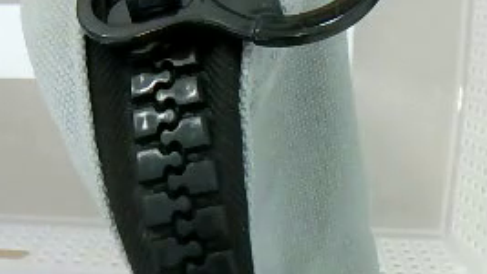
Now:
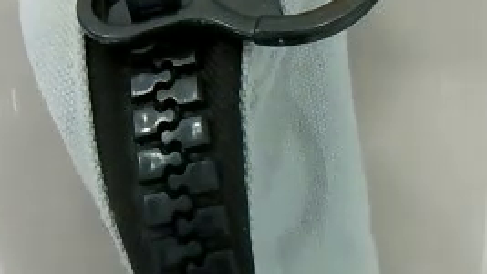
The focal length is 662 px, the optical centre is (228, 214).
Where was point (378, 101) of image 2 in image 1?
out of view
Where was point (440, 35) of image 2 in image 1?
out of view
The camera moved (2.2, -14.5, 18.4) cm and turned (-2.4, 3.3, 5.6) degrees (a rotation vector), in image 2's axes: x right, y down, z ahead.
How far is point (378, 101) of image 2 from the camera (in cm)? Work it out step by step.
Same point in image 1: out of view, so can't triangulate
Depth by eye: about 21.6 cm
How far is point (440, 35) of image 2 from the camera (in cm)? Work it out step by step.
Same point in image 1: out of view, so can't triangulate
Depth by eye: about 21.0 cm
